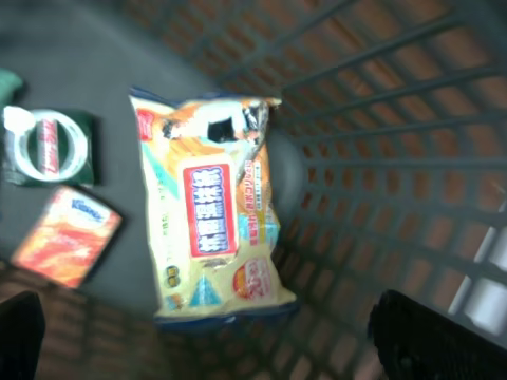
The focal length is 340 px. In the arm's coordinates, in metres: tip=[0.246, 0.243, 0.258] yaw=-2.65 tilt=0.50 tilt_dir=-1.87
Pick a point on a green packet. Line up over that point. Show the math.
Green packet: at (49, 137)
Going straight down, the gripper lands at: (111, 198)
Offset right in the picture ≈ -0.050 m
Offset up in the picture ≈ 0.054 m
Picture right, in the arm's axes = (cos(yaw), sin(yaw)) = (cos(-2.65), sin(-2.65)) = (-0.882, -0.472)
Picture up, in the arm's axes = (-sin(yaw), cos(yaw)) = (0.472, -0.882)
Move = offset right × picture right + offset up × picture up = -0.050 × (-0.882, -0.472) + 0.054 × (0.472, -0.882) = (0.070, -0.024) m
Goal = tip + move = (0.246, 0.243) + (0.070, -0.024) = (0.316, 0.219) m
Length of the move = √(0.070² + (-0.024)²) = 0.074 m
Lined up before the move (within 0.02 m)? 0.074 ≥ 0.02, so no
